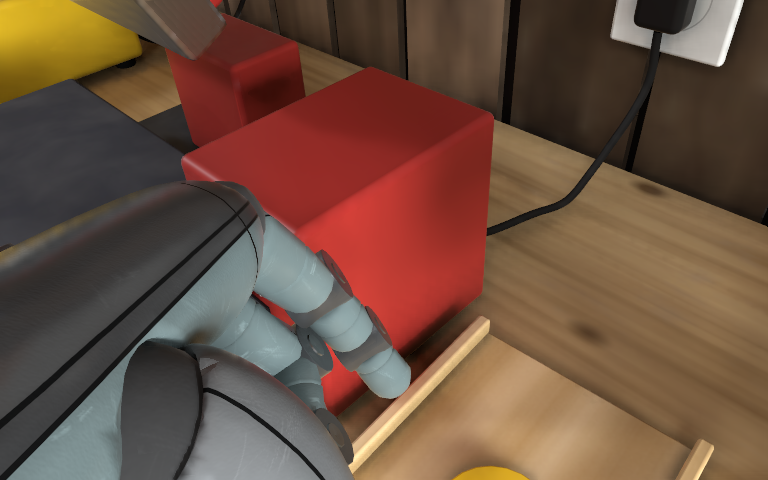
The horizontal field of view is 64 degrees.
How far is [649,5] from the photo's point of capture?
0.411m

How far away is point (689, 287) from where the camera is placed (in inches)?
16.35

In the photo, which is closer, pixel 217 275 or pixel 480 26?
pixel 217 275

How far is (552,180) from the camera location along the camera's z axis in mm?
518

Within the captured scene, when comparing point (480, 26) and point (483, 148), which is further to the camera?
point (480, 26)

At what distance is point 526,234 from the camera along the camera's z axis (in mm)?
467

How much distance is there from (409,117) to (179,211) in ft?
0.759

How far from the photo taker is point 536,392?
1.129 feet

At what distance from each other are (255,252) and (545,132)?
49.4cm

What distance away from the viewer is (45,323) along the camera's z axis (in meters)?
0.075

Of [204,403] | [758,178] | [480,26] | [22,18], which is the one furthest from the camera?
[22,18]

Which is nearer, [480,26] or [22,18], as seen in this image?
[480,26]

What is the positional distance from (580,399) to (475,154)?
5.80 inches

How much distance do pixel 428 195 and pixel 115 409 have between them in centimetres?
25.1

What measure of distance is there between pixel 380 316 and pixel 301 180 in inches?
3.57

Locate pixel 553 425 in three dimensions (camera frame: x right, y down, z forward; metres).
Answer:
(0.091, 0.099, 0.328)

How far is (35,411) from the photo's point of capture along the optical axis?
6.6cm

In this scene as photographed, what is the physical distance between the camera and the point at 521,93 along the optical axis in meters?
0.574

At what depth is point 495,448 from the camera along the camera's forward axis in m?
0.319

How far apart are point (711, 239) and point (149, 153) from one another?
1.330ft

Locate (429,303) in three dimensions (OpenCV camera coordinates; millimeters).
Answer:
(27, 38, 369)

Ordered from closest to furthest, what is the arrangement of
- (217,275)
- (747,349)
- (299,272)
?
(217,275) → (299,272) → (747,349)

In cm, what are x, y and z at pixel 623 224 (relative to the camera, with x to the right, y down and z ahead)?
(18.3, -1.2, 46.9)
